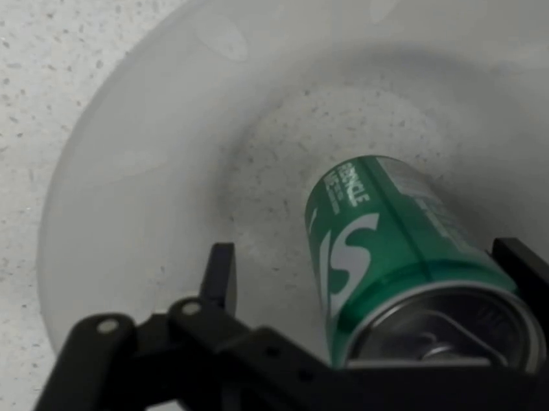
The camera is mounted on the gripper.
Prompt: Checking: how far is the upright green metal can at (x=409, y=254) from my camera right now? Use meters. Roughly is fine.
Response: 0.13m

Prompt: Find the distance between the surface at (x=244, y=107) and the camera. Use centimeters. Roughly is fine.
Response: 20cm

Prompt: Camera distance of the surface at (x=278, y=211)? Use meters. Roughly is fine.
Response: 0.22m

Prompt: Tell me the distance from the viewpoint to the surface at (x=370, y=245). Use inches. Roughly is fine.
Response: 6in

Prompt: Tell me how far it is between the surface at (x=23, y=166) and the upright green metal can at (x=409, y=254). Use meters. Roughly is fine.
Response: 0.17m

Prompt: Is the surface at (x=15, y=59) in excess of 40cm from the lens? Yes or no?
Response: No

